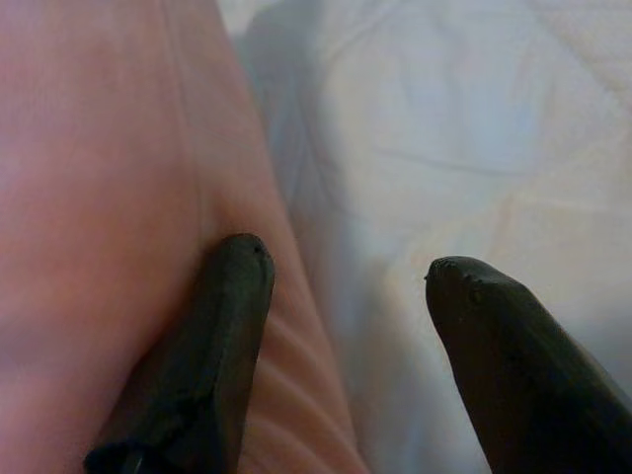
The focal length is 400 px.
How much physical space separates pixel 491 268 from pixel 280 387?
5.4 centimetres

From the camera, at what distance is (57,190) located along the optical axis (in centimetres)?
7.2

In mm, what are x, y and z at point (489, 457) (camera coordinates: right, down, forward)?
(32, 41, 75)

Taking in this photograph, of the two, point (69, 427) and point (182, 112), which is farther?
point (182, 112)

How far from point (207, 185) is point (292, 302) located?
0.040 meters

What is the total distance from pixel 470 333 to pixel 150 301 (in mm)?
62

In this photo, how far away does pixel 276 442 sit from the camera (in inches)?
3.43

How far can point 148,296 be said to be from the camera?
7.1cm

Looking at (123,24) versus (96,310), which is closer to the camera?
(96,310)

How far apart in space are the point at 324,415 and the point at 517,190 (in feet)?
0.432

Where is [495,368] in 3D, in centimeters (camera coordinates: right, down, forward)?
(3.2, 2.4, 7.1)

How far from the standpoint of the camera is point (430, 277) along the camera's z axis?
0.103m

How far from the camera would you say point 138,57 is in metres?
0.095

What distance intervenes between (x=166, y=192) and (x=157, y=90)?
1.10 inches

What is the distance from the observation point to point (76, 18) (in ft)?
0.290

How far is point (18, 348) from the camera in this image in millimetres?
66

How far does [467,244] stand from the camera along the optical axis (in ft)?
0.586

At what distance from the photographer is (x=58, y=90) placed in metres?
0.080

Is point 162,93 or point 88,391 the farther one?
point 162,93

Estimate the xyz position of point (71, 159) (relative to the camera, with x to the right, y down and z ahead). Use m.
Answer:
(-0.046, -0.014, 0.075)
